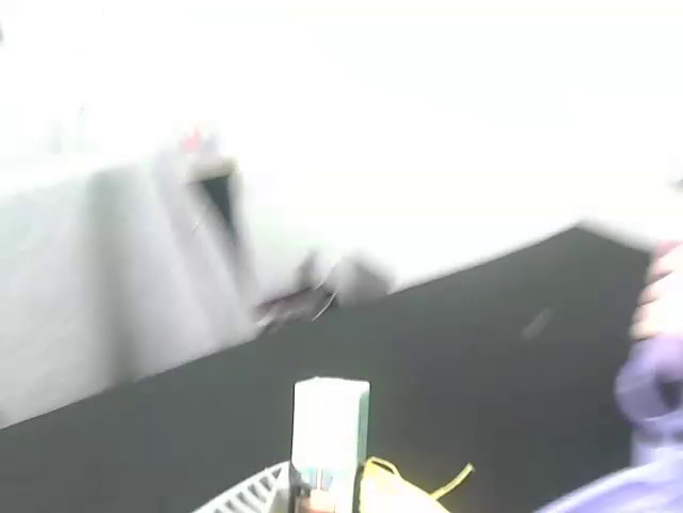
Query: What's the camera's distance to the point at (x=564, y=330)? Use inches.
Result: 16
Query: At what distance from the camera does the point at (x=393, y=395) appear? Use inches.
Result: 15
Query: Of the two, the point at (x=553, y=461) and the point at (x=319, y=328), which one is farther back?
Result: point at (x=319, y=328)
